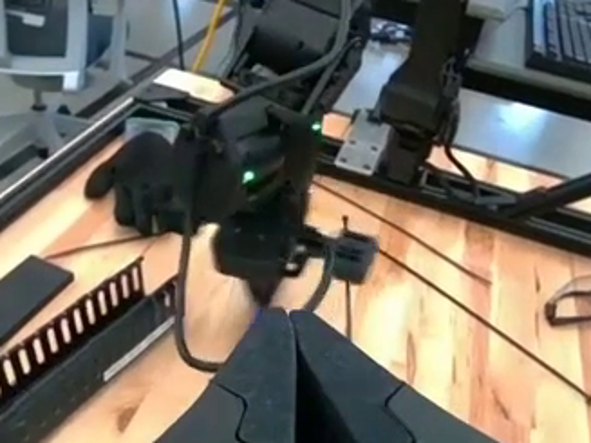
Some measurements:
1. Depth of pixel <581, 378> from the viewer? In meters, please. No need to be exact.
Roughly 0.58 m.
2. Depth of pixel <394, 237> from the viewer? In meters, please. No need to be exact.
Roughly 0.71 m.
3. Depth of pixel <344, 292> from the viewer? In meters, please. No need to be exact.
Roughly 0.62 m.
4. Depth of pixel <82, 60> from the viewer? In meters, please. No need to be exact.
Roughly 1.80 m.
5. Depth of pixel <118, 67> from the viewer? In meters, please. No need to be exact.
Roughly 2.02 m.
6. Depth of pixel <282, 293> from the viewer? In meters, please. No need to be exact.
Roughly 0.58 m.
